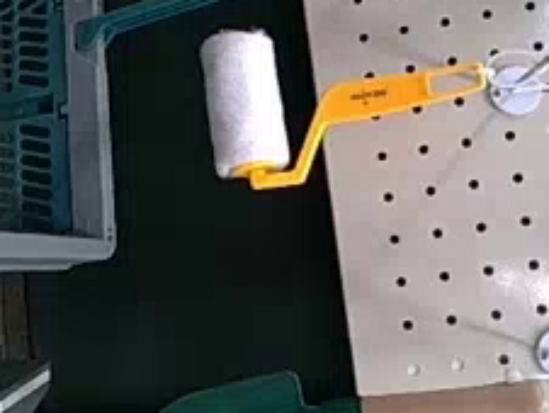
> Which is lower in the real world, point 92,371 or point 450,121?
It's point 92,371.
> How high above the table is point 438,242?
It's 20 mm up.
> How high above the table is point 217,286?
Its height is 0 mm.
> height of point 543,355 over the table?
Its height is 23 mm.
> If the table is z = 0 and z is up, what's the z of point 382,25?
It's 20 mm up.
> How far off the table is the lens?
The camera is at 387 mm.
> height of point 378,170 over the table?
It's 19 mm up.
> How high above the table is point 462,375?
It's 21 mm up.
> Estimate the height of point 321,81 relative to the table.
It's 17 mm up.
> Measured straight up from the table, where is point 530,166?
Its height is 21 mm.
